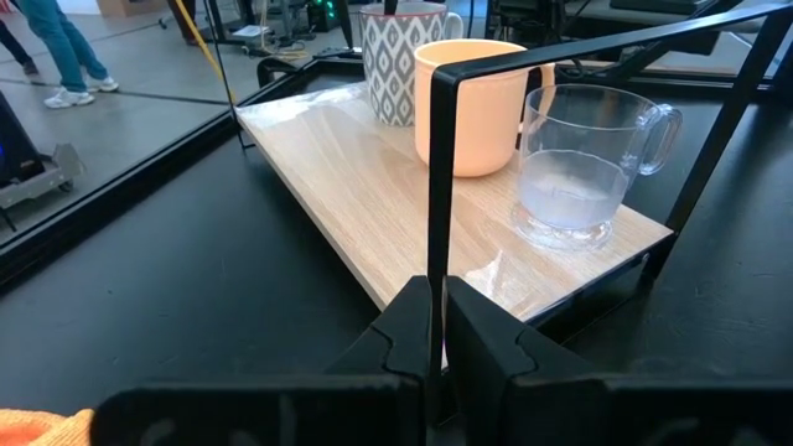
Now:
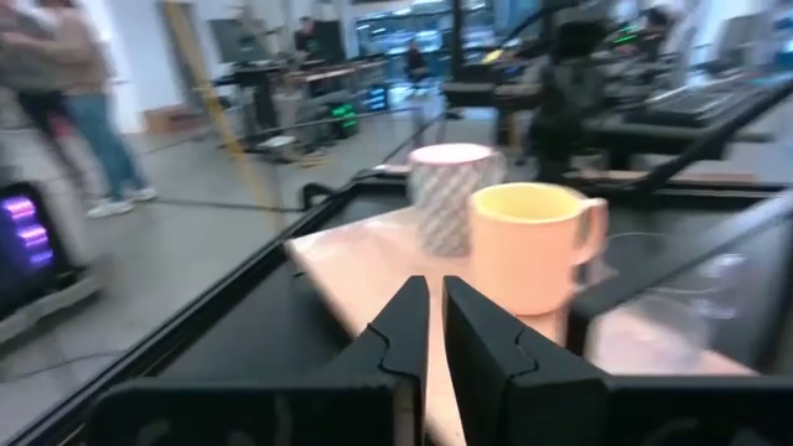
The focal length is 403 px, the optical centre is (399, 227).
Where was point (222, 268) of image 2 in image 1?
hidden
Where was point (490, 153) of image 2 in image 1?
[442, 9]
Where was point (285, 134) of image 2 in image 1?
[259, 23]
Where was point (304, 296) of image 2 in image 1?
[257, 167]
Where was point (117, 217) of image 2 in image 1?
[78, 108]
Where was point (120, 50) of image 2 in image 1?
out of view
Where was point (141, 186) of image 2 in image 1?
[102, 75]
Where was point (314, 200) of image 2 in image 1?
[273, 75]
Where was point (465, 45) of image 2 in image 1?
out of view
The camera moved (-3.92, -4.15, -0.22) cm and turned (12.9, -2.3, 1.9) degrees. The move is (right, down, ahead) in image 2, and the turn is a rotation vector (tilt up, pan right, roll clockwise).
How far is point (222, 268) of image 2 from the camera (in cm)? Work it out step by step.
Same point in image 1: hidden, so can't triangulate
Estimated depth ~ 249.0 cm
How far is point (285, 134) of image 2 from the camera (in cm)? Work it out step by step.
Same point in image 1: (259, 23)
Lens distortion: small
With the camera's turn undone = (259, 23) rotated by (-12.9, 2.3, -1.9) degrees = (283, 133)
Disparity in x = 283 - 285 = -2 px, too small to triangulate
Estimated depth ~ 528.0 cm
